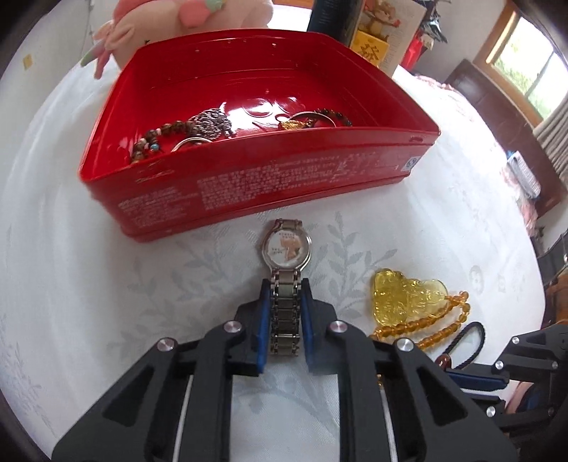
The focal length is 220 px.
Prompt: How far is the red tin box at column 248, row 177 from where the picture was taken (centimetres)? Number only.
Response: 10.9

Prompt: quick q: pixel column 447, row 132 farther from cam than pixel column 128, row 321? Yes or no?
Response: yes

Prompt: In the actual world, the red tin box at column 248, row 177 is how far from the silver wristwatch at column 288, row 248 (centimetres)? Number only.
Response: 5.0

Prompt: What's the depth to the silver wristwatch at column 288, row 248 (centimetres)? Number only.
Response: 13.3

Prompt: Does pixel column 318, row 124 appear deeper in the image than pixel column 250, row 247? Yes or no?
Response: yes

